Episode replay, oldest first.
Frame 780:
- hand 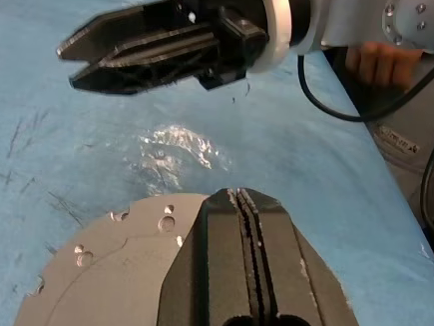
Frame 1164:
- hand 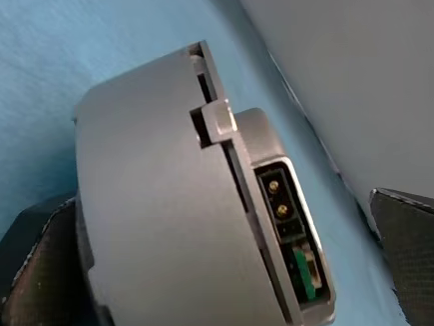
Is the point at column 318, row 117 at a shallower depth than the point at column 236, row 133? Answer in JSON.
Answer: {"value": false}
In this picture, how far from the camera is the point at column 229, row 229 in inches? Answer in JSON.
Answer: {"value_in": 2.7}
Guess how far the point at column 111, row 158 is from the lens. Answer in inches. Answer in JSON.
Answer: {"value_in": 2.9}
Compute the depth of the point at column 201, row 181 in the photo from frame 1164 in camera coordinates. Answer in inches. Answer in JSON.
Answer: {"value_in": 2.8}
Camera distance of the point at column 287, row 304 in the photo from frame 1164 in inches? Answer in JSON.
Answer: {"value_in": 2.7}
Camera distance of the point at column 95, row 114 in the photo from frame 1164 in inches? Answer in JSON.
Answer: {"value_in": 3.3}
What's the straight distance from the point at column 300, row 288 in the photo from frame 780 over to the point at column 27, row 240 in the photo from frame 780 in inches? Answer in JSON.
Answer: {"value_in": 6.6}
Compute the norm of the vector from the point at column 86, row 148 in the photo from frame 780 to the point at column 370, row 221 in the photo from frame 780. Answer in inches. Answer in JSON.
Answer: {"value_in": 7.9}
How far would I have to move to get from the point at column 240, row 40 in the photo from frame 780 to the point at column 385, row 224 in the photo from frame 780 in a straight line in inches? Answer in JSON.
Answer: {"value_in": 6.7}
